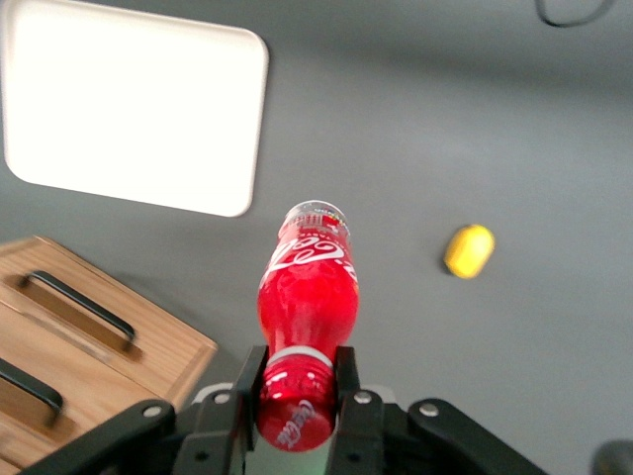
Depth to the spot at (463, 399), please. Give it in centimetres. Answer in JSON. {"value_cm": 66.5}
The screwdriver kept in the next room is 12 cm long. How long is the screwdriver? The screwdriver is 12 cm long.
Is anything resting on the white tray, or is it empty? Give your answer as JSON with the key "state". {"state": "empty"}
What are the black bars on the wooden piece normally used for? They are handles for pulling drawers or doors open.
How far are the spot at (242, 153) and the bottle @ (308, 292) from each other? Give it in centimetres. Answer in JSON. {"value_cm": 43.5}
Is the spot at (559, 174) set back farther from the camera than the spot at (293, 397)? Answer in JSON. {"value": true}
Would you say the bottle @ (308, 292) lies more than 10 centimeters from where the camera is? Answer in JSON. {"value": true}
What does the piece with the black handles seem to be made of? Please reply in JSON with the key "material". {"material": "wood"}
